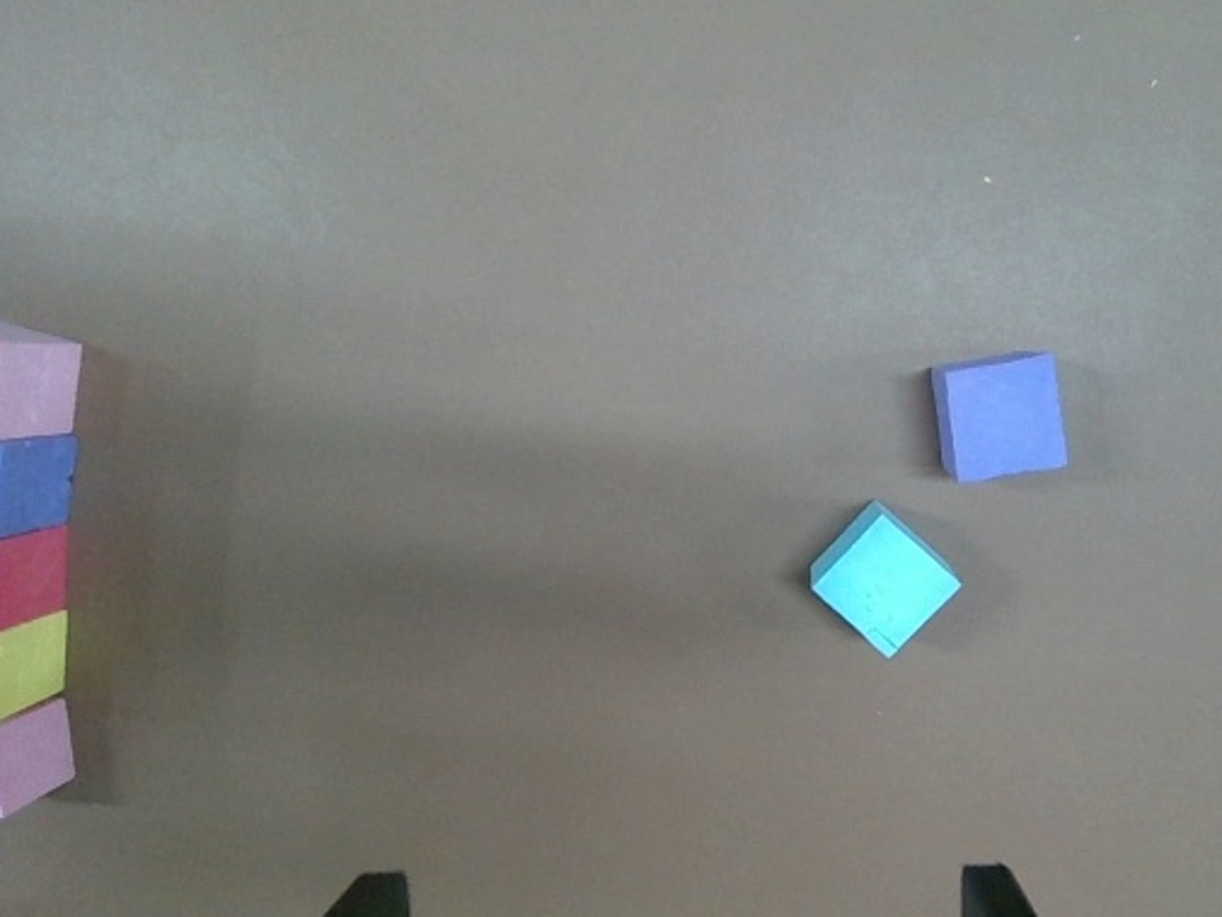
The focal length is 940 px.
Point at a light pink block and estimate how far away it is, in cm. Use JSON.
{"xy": [22, 758], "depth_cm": 59.9}
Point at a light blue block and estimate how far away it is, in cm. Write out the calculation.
Pixel: (877, 577)
Edges: (845, 618), (920, 539)
Apparent span = sqrt((920 - 845)**2 + (618 - 539)**2) = 109 px
Real span ~ 6.1 cm
Depth = focal length * real span / apparent span = 940 * 6.1 / 109 = 52.6 cm
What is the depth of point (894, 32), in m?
0.520
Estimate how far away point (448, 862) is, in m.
0.635
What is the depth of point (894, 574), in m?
0.524
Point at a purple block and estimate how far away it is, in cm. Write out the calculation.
Pixel: (1000, 407)
Edges: (939, 425), (1061, 407)
Apparent span = sqrt((1061 - 939)**2 + (425 - 407)**2) = 123 px
Real span ~ 6.5 cm
Depth = focal length * real span / apparent span = 940 * 6.5 / 123 = 49.7 cm
